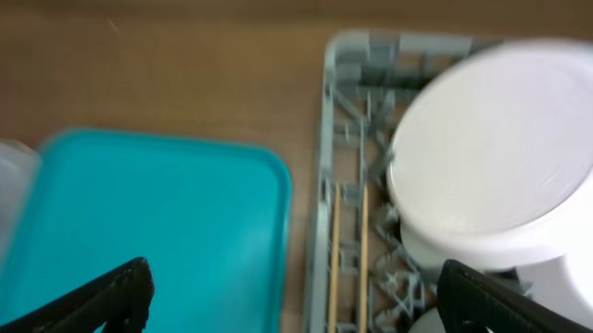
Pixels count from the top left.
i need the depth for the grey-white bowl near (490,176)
214 mm.
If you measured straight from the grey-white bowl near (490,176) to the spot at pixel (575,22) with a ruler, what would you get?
350 mm.
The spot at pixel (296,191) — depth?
346 mm.
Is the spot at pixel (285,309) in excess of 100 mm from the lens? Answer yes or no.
Yes.
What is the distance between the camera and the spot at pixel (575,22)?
392 mm.
